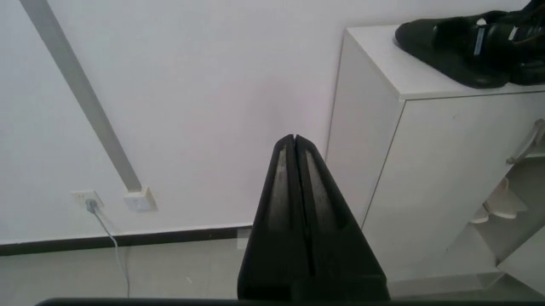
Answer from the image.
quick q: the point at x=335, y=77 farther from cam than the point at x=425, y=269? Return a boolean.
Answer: false
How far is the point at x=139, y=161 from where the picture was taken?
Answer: roughly 32 inches
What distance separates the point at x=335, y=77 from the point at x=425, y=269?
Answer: roughly 24 inches
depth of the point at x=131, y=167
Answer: roughly 32 inches
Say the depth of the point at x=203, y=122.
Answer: roughly 29 inches
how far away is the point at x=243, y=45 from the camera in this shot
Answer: roughly 24 inches
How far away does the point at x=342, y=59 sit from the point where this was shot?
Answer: roughly 25 inches
